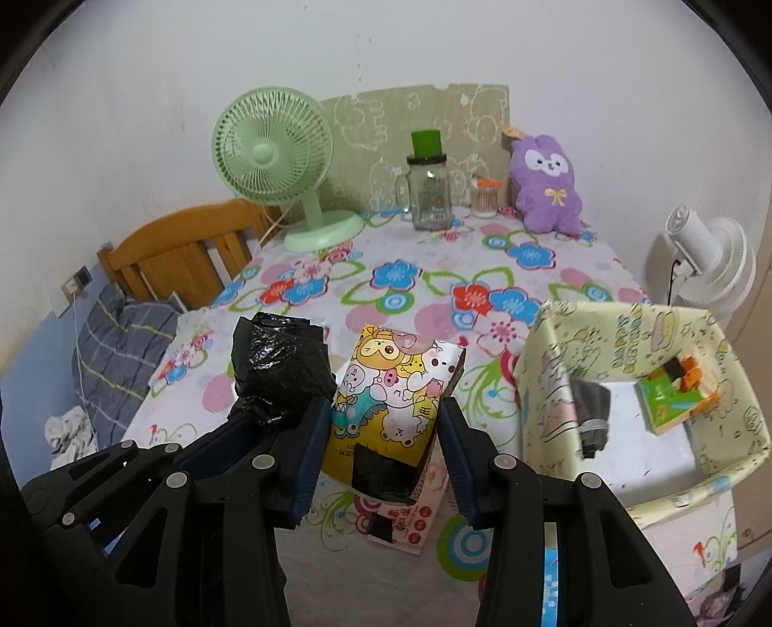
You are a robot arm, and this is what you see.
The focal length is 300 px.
From the camera's view, does putting your hand on the left side of the green desk fan and pushing move the green desk fan toward the yellow cartoon tissue pack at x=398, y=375?
Answer: Yes
Which of the green lid or the yellow cartoon tissue pack has the larger y coordinate if y increases upward in the image?
Answer: The green lid
Using the usual image convention with the origin at the top-left corner, which has a smaller row index: the yellow cartoon tissue pack or the green lid?
Answer: The green lid
To touch the yellow cartoon tissue pack, would the camera have to travel farther than the green lid is from it?
Answer: No
If the green lid and the yellow cartoon tissue pack swapped places, would the green lid end up closer to the camera than it is now?
Answer: Yes
In a mirrored copy of the camera image, which side of the yellow cartoon tissue pack would the green desk fan appear on: left or right?
Answer: Right
